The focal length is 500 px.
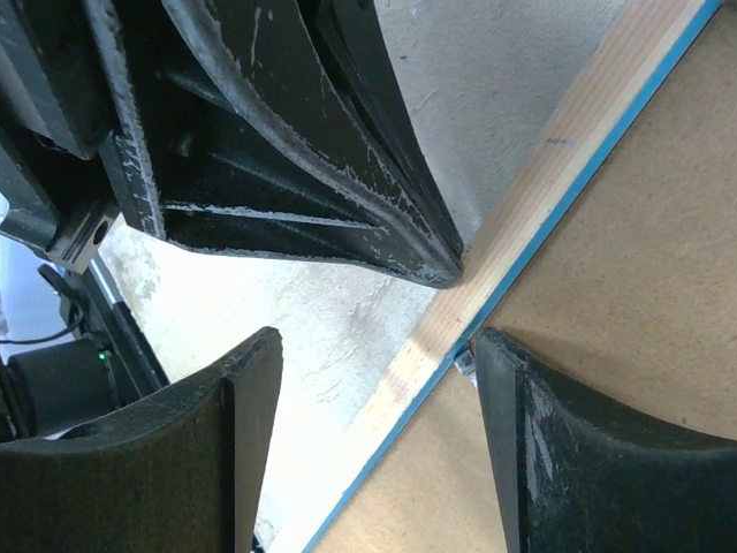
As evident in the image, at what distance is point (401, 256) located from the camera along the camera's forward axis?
0.14 m

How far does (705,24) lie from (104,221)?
14.1cm

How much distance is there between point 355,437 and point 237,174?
12.1 cm

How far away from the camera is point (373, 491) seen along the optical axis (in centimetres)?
20.7

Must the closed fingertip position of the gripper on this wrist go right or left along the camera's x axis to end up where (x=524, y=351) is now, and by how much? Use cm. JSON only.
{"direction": "right", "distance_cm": 3.4}

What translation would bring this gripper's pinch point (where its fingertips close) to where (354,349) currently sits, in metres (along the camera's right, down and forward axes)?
(-0.009, 0.013, 0.062)

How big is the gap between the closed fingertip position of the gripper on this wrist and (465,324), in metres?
0.03

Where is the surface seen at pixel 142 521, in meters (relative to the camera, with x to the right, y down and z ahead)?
(-0.029, 0.032, 0.064)

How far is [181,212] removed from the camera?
5.04 inches

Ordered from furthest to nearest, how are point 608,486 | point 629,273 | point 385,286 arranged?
1. point 385,286
2. point 629,273
3. point 608,486

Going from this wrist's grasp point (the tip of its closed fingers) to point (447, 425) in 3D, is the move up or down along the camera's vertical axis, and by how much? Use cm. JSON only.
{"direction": "down", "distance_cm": 3.5}

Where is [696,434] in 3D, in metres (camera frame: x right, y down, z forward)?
(0.048, 0.023, 0.071)

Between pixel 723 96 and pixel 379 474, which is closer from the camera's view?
pixel 723 96

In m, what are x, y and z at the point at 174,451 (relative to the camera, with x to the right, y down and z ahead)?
(-0.028, 0.025, 0.073)

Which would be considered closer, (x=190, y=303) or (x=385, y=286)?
(x=385, y=286)

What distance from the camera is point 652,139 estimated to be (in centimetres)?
11.8

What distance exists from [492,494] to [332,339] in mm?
92

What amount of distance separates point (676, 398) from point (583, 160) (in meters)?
0.06

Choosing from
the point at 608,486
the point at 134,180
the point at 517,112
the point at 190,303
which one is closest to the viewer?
the point at 608,486

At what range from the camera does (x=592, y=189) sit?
0.422 ft

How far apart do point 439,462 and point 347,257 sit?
0.288 ft

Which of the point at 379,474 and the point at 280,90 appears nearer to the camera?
the point at 280,90

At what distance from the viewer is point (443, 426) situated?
0.17 m

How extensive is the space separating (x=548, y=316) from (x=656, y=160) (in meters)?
0.05

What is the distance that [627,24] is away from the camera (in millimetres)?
108

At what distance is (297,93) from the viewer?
79 mm

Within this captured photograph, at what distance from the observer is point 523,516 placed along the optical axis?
9.8cm
